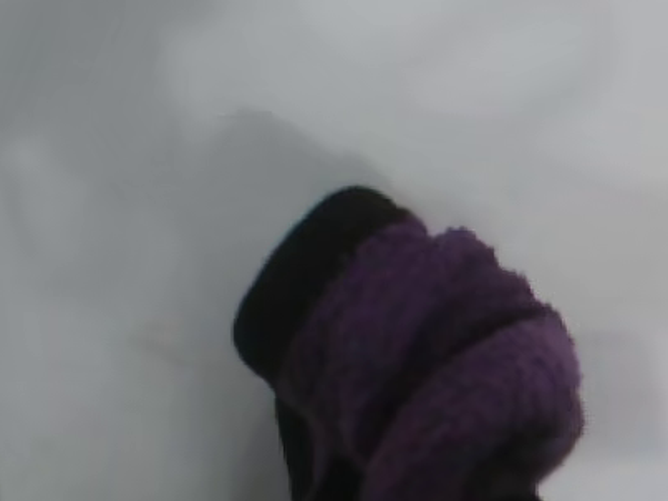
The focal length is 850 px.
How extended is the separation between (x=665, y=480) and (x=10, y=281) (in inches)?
5.27

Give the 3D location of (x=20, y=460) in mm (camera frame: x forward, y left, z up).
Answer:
(171, 61, -41)

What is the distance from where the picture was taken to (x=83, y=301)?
0.17m

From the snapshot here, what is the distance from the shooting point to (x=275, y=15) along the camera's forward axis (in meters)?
0.18

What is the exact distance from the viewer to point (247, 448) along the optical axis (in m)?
0.17

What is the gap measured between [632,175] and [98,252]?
0.11m

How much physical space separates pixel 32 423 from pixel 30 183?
0.159ft

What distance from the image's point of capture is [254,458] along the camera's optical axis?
0.17 m

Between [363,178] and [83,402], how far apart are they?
7.1cm

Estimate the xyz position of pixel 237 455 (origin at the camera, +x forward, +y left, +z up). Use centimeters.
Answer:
(16.6, 1.9, -4.0)

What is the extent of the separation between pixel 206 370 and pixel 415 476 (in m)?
0.08

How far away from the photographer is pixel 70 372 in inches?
6.79

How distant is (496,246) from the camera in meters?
0.17

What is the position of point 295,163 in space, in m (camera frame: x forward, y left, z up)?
(0.174, 0.008, 0.018)

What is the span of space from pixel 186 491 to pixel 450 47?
103 millimetres

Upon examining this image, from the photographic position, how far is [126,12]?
184mm

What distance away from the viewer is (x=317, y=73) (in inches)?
6.97

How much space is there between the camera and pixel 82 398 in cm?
17.1
